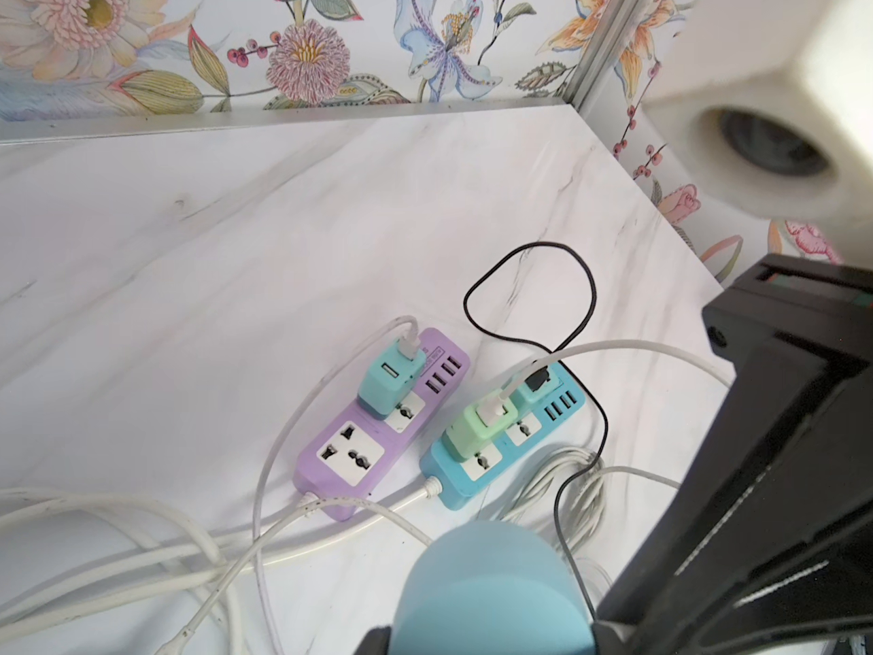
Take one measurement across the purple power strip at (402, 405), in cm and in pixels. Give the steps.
Real span ≈ 15.9 cm
Edge pixels: (314, 494), (460, 348)
Span in the image = √((460 − 314)² + (494 − 348)²) = 206 px
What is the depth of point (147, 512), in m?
0.28
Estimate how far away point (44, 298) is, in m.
0.31
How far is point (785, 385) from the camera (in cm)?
10.4
